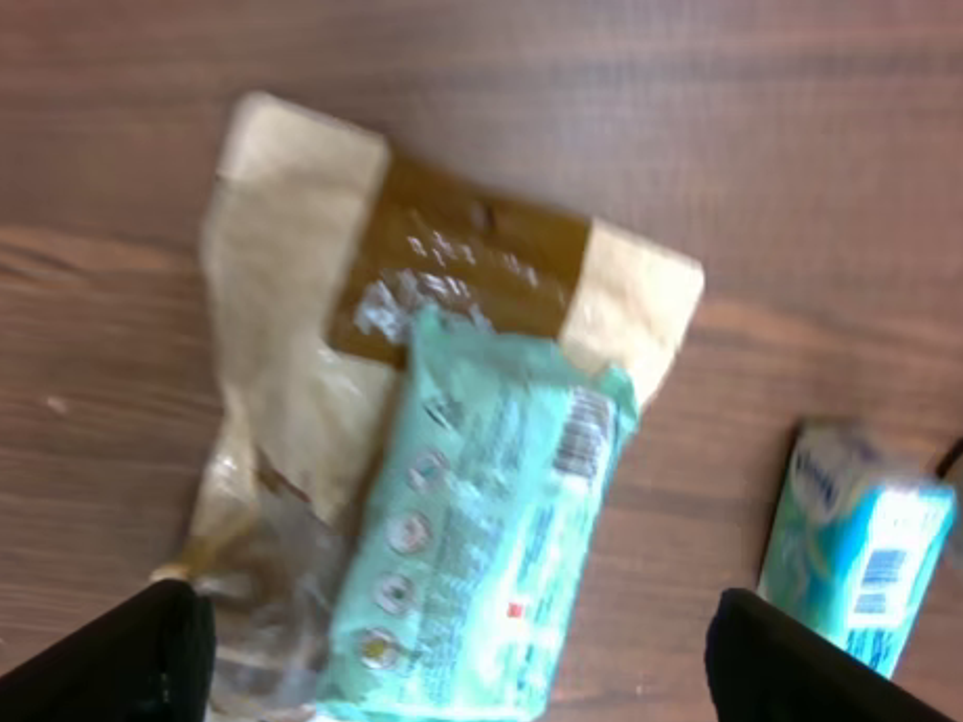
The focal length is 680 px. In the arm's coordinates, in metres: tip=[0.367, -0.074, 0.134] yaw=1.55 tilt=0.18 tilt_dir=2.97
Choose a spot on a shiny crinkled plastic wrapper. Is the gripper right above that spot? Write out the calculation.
Shiny crinkled plastic wrapper: pixel (354, 237)
Spot straight below the gripper: (439, 407)
Gap right in the image ≈ -0.024 m
Gap up in the image ≈ 0.044 m
Image right, in the arm's axes = (cos(yaw), sin(yaw)) = (cos(1.55), sin(1.55)) = (0.021, 1.000)
Image up, in the arm's axes = (-sin(yaw), cos(yaw)) = (-1.000, 0.021)
Move = gap right × image right + gap up × image up = -0.024 × (0.021, 1.000) + 0.044 × (-1.000, 0.021) = (-0.045, -0.023) m
New position = tip + move = (0.367, -0.074) + (-0.045, -0.023) = (0.322, -0.097) m
Distance to move = √((-0.045)² + (-0.023)²) = 0.051 m
Lined up (within 0.02 m)? 0.051 ≥ 0.02, so no
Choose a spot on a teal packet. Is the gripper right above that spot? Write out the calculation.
Teal packet: pixel (513, 427)
Spot straight below the gripper: (439, 407)
Gap right in the image ≈ 0.022 m
Gap up in the image ≈ -0.008 m
Image right, in the arm's axes = (cos(yaw), sin(yaw)) = (cos(1.55), sin(1.55)) = (0.021, 1.000)
Image up, in the arm's axes = (-sin(yaw), cos(yaw)) = (-1.000, 0.021)
Move = gap right × image right + gap up × image up = 0.022 × (0.021, 1.000) + (-0.008) × (-1.000, 0.021) = (0.008, 0.022) m
New position = tip + move = (0.367, -0.074) + (0.008, 0.022) = (0.375, -0.052) m
Distance to move = √(0.008² + 0.022²) = 0.023 m
Lined up (within 0.02 m)? 0.023 ≥ 0.02, so no
